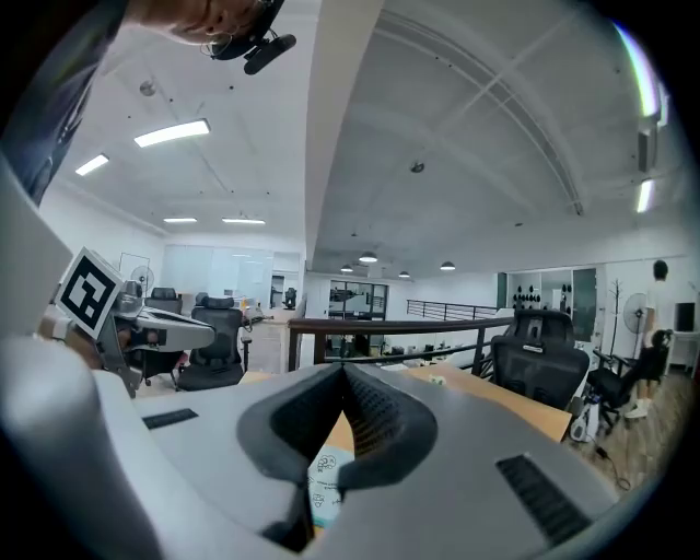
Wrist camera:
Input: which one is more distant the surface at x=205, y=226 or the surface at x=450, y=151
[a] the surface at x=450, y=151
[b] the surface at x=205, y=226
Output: [b]
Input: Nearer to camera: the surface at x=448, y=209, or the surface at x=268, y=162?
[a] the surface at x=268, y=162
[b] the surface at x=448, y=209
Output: [a]
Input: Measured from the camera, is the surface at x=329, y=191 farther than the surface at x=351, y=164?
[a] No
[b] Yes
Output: [b]
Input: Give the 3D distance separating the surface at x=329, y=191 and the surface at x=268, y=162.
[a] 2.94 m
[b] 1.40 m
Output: [b]
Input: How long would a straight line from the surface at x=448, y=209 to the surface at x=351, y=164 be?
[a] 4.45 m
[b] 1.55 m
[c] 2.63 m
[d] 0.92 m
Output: [c]
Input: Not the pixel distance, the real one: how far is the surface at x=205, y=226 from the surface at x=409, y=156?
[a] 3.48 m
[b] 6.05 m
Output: [b]
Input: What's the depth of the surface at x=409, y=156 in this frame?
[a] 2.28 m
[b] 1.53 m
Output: [a]
